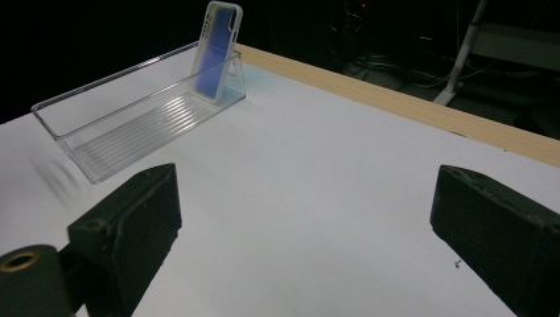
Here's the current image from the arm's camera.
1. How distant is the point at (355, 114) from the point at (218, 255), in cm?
Approximately 27.0 cm.
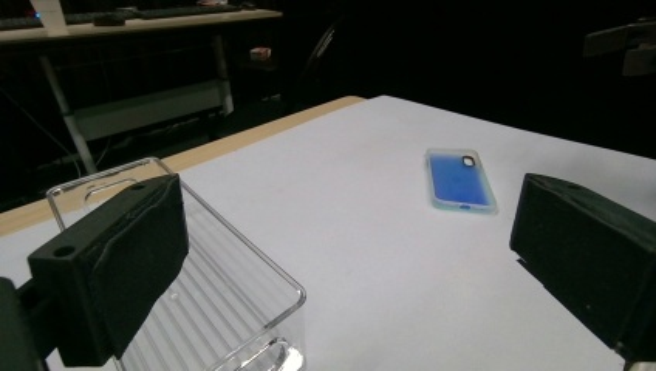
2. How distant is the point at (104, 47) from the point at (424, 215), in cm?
Approximately 113.0 cm.
